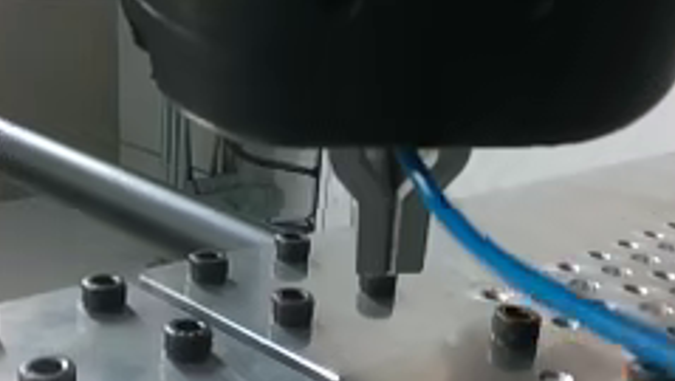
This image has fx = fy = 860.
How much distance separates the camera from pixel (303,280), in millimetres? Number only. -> 216
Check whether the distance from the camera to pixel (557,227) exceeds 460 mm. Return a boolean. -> False
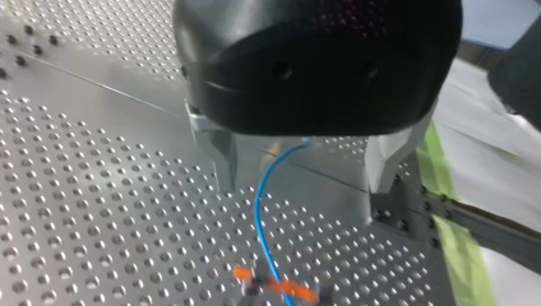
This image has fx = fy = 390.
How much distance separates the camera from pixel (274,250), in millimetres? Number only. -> 360
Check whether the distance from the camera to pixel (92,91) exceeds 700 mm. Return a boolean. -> False
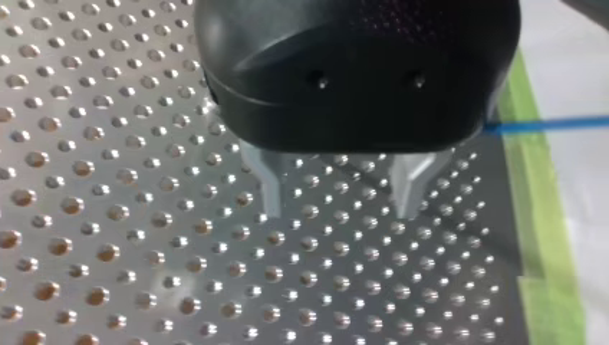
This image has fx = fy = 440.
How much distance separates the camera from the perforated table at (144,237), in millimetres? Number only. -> 211
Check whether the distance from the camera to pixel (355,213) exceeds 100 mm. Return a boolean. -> True
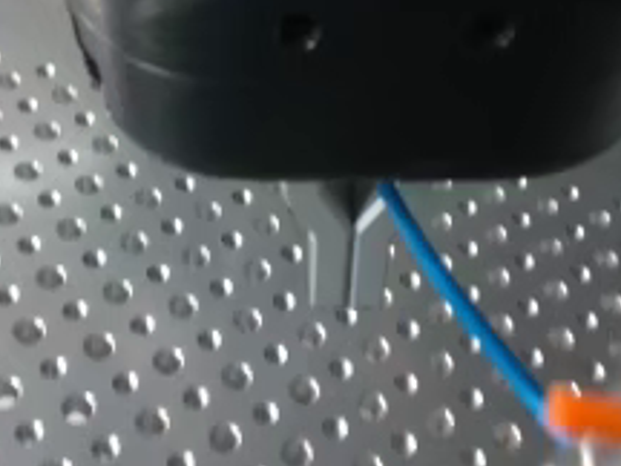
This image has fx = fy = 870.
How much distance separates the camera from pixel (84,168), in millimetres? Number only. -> 290
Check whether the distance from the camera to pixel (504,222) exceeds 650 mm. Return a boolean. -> False
